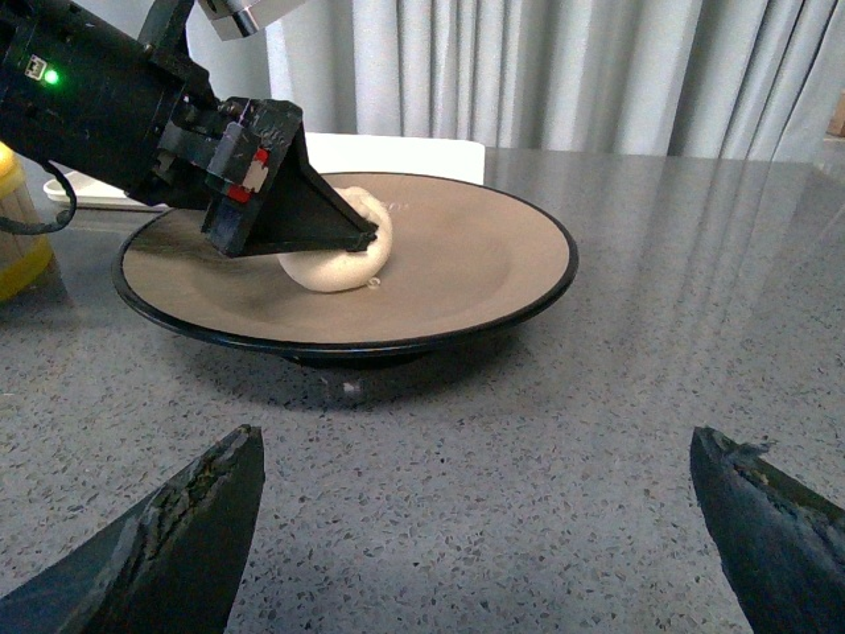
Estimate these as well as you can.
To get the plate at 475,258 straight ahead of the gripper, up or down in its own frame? down
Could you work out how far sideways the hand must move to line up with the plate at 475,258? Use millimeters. 21 mm to the right
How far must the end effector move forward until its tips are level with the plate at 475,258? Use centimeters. 20.1 cm
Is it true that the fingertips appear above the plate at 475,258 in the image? no
